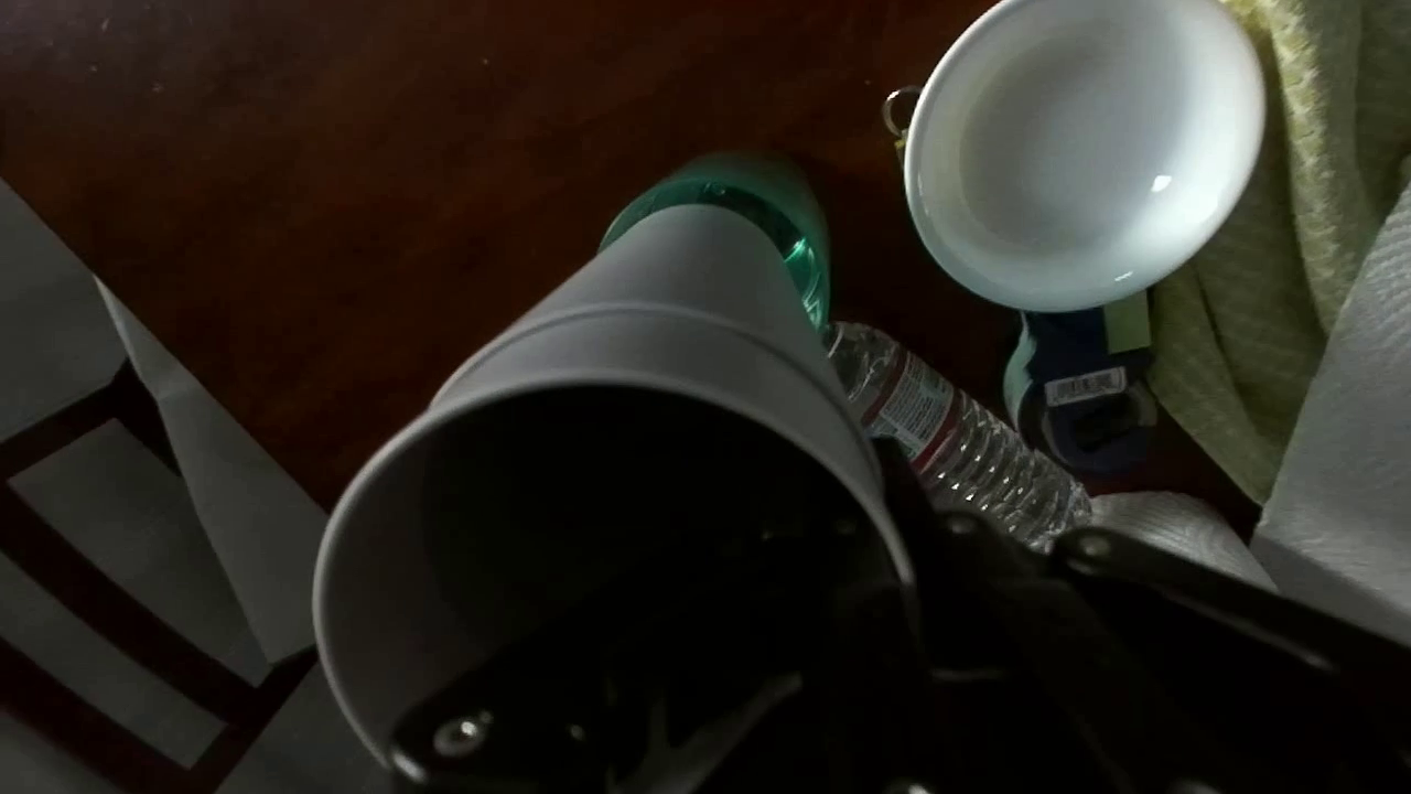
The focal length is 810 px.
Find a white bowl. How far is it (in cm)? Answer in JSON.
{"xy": [1085, 136], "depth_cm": 35.0}
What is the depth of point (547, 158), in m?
0.413
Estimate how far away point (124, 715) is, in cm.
80.9
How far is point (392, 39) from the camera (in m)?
0.398
